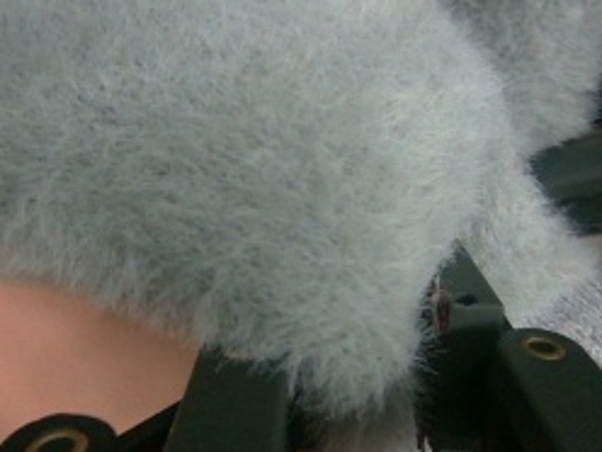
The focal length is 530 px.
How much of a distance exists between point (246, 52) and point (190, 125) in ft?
0.045

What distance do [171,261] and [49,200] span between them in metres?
0.019

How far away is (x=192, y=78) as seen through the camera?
0.076m

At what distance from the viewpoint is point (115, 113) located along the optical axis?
0.075 m

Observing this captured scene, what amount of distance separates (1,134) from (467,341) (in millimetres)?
71

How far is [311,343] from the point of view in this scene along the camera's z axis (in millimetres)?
70

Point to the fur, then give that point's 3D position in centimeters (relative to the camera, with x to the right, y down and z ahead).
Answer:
[163,149], at (-1.9, -1.1, 7.4)

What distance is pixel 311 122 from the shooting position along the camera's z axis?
0.076 meters

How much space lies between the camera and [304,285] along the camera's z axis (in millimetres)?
71

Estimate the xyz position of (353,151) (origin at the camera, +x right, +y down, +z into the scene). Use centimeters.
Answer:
(0.8, -1.1, 7.7)

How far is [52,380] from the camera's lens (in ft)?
0.440

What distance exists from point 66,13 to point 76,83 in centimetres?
1.1

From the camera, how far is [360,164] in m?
0.077

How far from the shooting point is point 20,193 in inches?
2.94

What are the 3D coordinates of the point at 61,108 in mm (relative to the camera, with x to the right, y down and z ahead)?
(-34, -16, 75)
